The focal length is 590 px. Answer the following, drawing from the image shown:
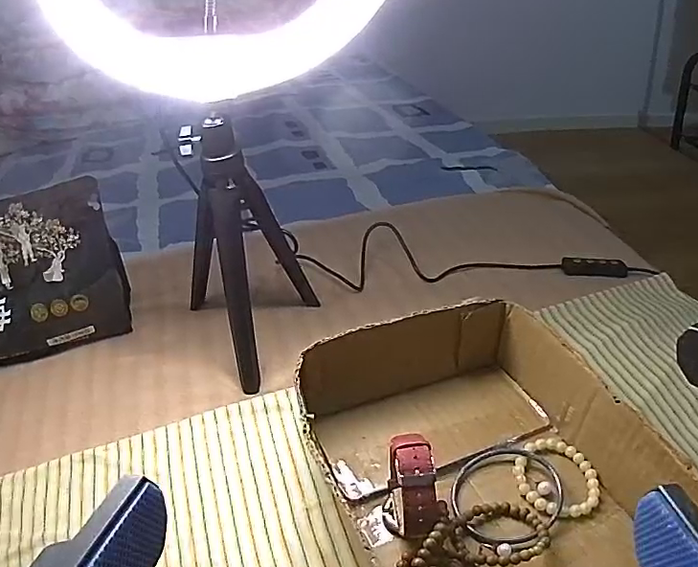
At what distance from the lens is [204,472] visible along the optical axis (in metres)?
0.372

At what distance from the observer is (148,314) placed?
537mm

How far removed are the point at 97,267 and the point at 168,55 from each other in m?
0.196

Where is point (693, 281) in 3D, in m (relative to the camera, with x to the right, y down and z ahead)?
(0.753, -0.015, 1.139)

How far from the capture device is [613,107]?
195.6 cm

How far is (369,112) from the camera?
1.086 metres

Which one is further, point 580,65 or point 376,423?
point 580,65

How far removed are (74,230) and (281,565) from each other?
318mm

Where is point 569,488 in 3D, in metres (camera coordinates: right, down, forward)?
(0.139, 0.130, 0.340)

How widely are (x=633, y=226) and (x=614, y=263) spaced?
90.1 centimetres

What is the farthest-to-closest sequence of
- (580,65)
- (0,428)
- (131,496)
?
(580,65)
(0,428)
(131,496)

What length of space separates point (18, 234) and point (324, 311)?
0.918ft

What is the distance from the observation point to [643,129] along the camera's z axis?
2.002 metres

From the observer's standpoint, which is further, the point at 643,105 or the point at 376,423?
the point at 643,105

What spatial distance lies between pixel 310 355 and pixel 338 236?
0.279m

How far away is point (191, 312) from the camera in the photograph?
1.767ft

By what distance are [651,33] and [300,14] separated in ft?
6.560

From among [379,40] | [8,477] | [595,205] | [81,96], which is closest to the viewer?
[8,477]

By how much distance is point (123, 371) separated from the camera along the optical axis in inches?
18.46

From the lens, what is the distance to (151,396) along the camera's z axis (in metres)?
0.440

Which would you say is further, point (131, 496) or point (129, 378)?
point (129, 378)

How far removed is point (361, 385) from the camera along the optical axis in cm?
40.8

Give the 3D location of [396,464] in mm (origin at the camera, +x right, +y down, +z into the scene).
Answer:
(26, 98, 312)
